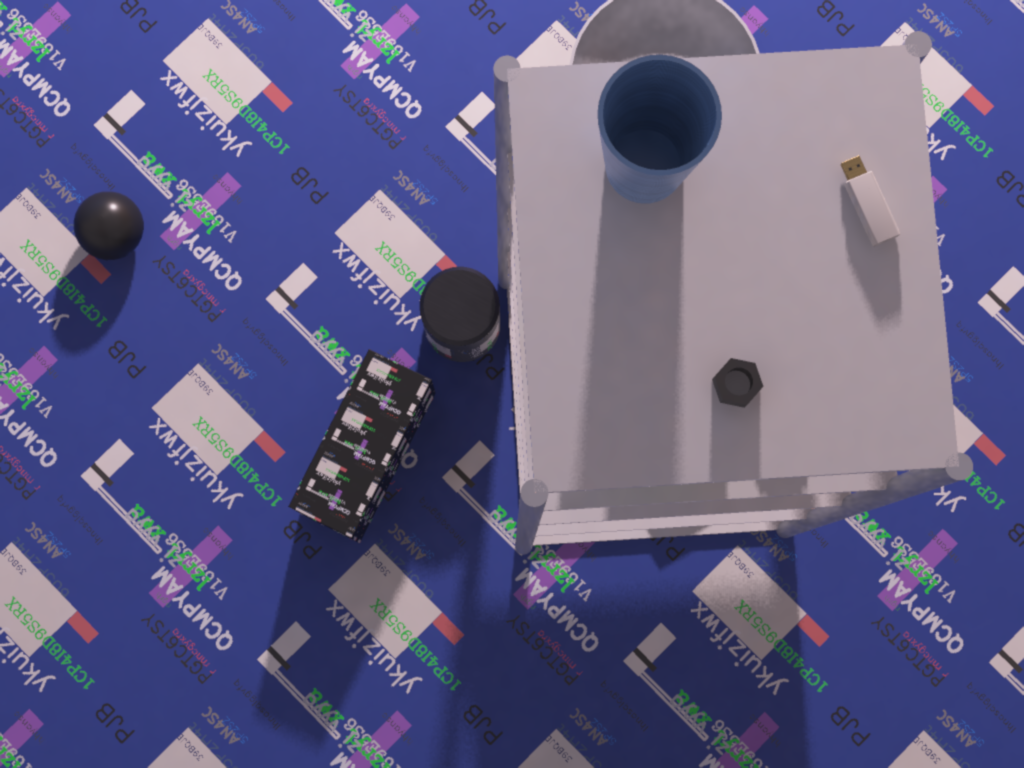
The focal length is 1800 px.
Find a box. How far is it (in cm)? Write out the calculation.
Pixel: (363, 446)
Opposite edges: (324, 525), (403, 366)
Apparent size = √((403 - 324)² + (525 - 366)²) = 178 px
Actual size ≈ 16.3 cm
Distance = focal length × actual size / apparent size = 1800 × 16.3 / 178 = 164.8 cm
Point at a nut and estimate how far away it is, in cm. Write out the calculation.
Pixel: (748, 371)
Opposite edges: (720, 402), (754, 363)
Apparent size = √((754 - 720)² + (402 - 363)²) = 52 px
Actual size ≈ 3.1 cm
Distance = focal length × actual size / apparent size = 1800 × 3.1 / 52 = 107.3 cm
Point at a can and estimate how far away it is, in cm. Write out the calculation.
Pixel: (460, 313)
Opposite edges: (420, 314), (499, 314)
Apparent size = 499 - 420 = 79 px
Actual size ≈ 7.2 cm
Distance = focal length × actual size / apparent size = 1800 × 7.2 / 79 = 164.1 cm
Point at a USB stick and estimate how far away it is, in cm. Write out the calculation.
Pixel: (869, 202)
Opposite edges: (849, 159), (886, 240)
Apparent size = √((886 - 849)² + (240 - 159)²) = 89 px
Actual size ≈ 5.4 cm
Distance = focal length × actual size / apparent size = 1800 × 5.4 / 89 = 109.2 cm
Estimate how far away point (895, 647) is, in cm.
172.0
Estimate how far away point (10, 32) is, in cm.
180.0
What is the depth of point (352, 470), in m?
1.646
